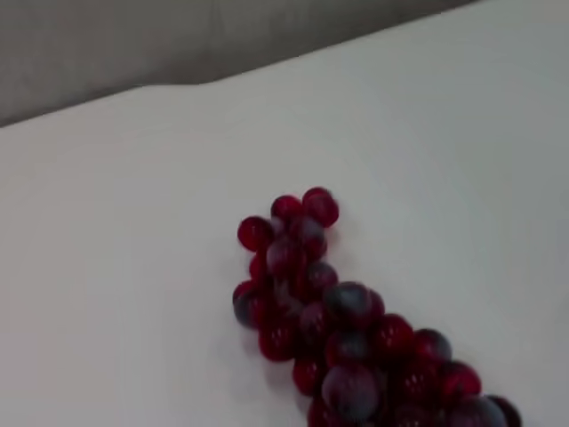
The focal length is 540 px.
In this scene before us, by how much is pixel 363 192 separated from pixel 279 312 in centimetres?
10.9

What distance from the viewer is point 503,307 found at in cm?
25.5

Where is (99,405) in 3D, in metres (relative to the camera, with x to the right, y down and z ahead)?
(-0.081, 0.085, 0.246)

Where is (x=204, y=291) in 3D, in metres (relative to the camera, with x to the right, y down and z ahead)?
(-0.039, 0.040, 0.284)

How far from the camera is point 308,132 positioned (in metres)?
0.37

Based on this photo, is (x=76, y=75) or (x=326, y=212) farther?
(x=76, y=75)

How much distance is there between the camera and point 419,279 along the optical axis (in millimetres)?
272

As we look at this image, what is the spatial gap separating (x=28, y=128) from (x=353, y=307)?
31.1cm

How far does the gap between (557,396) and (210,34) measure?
350mm

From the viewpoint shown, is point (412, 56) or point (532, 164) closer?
point (532, 164)

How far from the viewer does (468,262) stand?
0.28 meters

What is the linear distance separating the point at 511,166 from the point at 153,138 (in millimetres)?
236

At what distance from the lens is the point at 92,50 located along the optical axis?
41.4 centimetres

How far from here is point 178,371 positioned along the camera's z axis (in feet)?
0.83

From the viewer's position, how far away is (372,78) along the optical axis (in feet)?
1.32

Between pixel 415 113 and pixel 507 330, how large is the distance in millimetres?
172

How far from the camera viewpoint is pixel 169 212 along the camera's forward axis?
0.33m

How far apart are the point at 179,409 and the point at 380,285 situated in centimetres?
11.2

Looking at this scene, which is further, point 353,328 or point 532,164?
point 532,164

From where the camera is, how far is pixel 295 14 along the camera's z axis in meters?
0.45

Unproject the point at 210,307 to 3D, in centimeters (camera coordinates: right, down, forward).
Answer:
(-3.5, 4.7, 27.6)

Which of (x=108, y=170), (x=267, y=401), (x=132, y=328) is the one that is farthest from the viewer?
(x=108, y=170)

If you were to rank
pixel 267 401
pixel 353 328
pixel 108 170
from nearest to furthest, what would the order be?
pixel 353 328
pixel 267 401
pixel 108 170
